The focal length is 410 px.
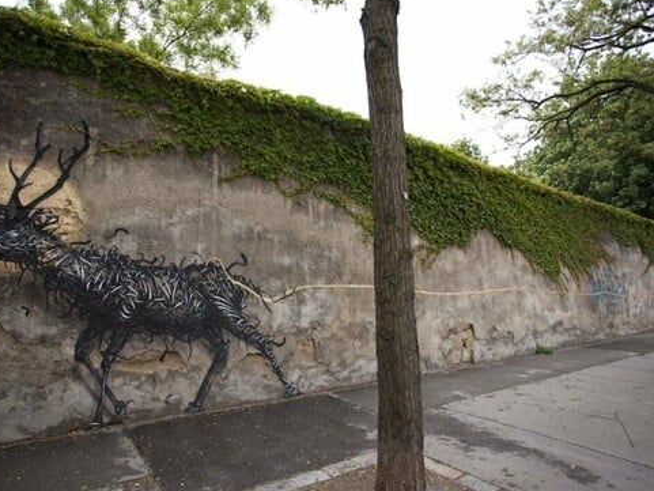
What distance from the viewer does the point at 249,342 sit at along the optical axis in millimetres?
5018

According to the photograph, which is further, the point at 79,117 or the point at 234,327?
the point at 234,327

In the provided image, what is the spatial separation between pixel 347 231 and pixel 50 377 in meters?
4.10

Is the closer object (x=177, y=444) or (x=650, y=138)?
(x=177, y=444)

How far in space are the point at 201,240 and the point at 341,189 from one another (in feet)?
7.77

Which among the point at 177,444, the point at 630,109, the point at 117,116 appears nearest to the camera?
the point at 177,444

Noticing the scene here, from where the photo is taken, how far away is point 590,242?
11.5 meters

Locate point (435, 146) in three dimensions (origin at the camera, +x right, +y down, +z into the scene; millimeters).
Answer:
(1959, -1801, 7643)

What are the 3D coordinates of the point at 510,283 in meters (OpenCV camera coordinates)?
(3.76, 0.79, 8.71)

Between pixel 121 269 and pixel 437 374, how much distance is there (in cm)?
509

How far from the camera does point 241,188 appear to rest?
5.19 meters

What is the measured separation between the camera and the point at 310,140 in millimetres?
5969

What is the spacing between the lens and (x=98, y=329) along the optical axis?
4025 millimetres

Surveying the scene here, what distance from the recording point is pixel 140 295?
4.25 meters

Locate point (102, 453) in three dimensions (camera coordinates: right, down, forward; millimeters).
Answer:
(-1931, 1789, 3396)

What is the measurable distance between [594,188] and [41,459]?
18.9m

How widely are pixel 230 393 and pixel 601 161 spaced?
55.0 feet

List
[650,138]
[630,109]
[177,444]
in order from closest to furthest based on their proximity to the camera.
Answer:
1. [177,444]
2. [630,109]
3. [650,138]

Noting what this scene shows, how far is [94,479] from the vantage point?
294cm

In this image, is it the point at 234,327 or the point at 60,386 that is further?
the point at 234,327

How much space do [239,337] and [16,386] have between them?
2.24 meters

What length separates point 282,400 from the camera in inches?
203

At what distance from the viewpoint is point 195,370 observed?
457 cm
